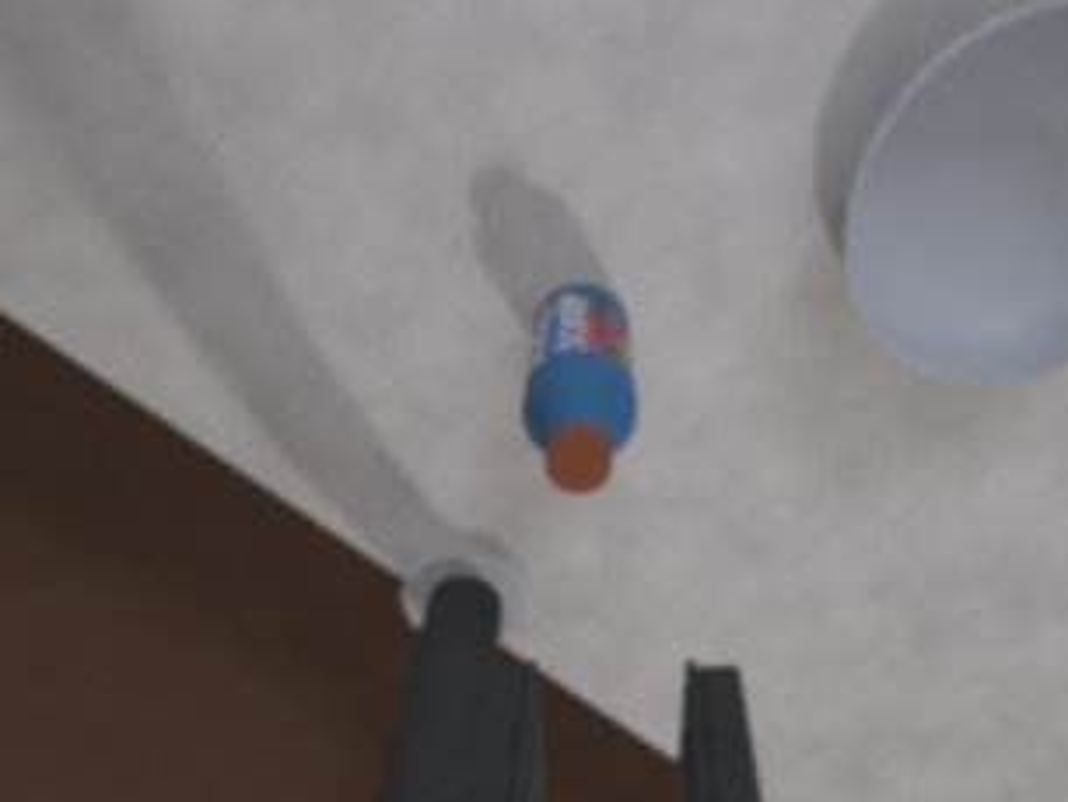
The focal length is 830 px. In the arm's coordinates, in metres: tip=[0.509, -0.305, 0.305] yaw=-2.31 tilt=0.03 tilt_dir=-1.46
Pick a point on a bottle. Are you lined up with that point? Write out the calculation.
Bottle: pixel (579, 386)
Going straight down, the gripper lands at: (598, 147)
Offset right in the picture ≈ -0.009 m
Offset up in the picture ≈ -0.079 m
Picture right, in the arm's axes = (cos(yaw), sin(yaw)) = (cos(-2.31), sin(-2.31)) = (-0.674, -0.739)
Picture up, in the arm's axes = (-sin(yaw), cos(yaw)) = (0.739, -0.674)
Move = offset right × picture right + offset up × picture up = -0.009 × (-0.674, -0.739) + (-0.079) × (0.739, -0.674) = (-0.052, 0.060) m
New position = tip + move = (0.509, -0.305) + (-0.052, 0.060) = (0.457, -0.245) m
Length of the move = √((-0.052)² + 0.060²) = 0.079 m
Lined up (within 0.02 m)? 0.079 ≥ 0.02, so no
